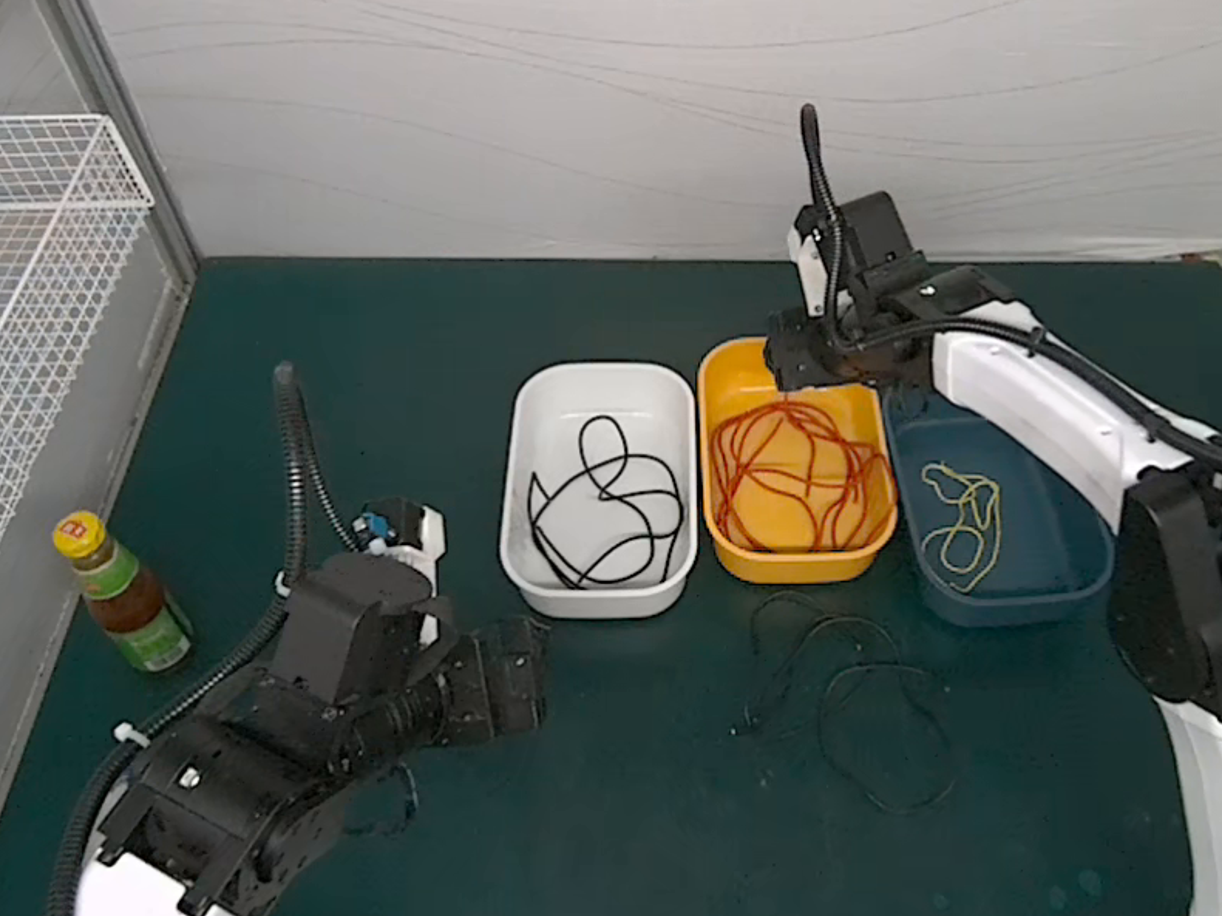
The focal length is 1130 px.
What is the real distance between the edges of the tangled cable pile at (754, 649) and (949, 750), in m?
0.172
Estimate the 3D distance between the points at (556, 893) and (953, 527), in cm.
44.9
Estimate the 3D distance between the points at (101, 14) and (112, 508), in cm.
44.9
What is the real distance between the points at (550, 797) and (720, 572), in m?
0.236
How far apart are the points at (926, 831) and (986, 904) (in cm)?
6.3
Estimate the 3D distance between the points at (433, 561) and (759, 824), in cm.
35.8
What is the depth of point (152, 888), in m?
0.474
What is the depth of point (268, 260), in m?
1.244
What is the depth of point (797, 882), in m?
0.830
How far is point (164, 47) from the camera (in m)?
1.044
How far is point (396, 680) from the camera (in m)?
0.568
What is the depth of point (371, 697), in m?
0.560
